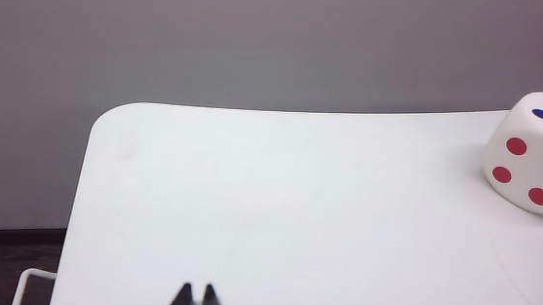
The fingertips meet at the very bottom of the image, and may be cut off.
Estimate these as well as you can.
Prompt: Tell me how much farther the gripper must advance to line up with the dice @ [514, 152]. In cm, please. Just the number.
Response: 26.5

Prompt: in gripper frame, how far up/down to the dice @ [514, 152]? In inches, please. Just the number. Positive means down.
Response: 5.1

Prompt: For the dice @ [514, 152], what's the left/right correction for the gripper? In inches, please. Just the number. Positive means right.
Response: 9.7

